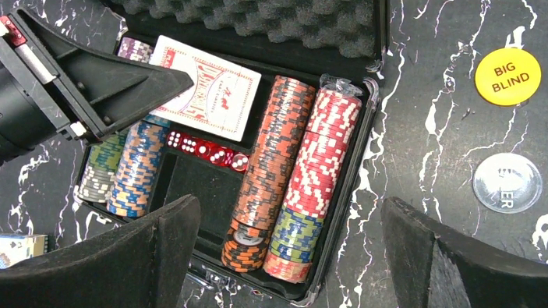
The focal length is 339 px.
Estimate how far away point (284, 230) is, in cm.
28.4
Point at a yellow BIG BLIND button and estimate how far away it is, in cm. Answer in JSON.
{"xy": [508, 77], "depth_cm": 28.0}
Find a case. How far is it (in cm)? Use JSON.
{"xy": [287, 12], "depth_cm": 27.1}
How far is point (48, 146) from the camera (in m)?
0.443
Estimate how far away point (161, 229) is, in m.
0.110
